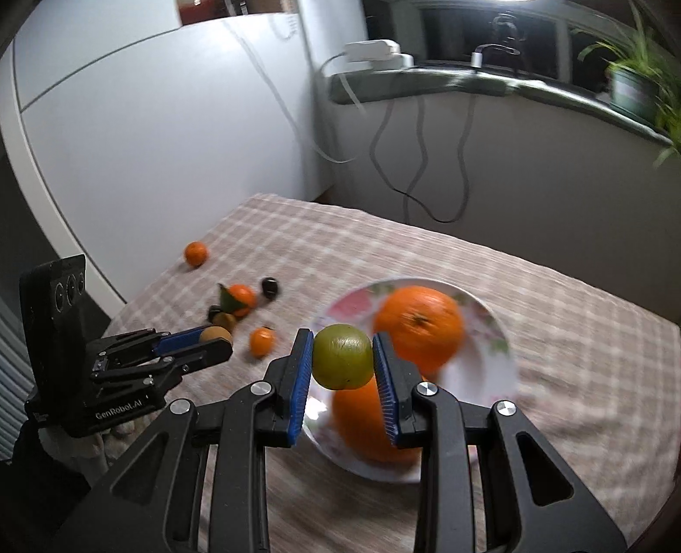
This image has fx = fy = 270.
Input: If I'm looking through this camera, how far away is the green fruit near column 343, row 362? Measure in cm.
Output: 11.9 cm.
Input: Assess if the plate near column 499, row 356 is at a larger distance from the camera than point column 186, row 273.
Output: Nope.
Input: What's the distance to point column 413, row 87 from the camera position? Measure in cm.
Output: 42.7 cm.
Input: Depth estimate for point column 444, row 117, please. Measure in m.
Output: 0.436 m.
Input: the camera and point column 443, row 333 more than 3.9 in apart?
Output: Yep.
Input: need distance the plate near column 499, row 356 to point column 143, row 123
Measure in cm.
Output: 55.7 cm.
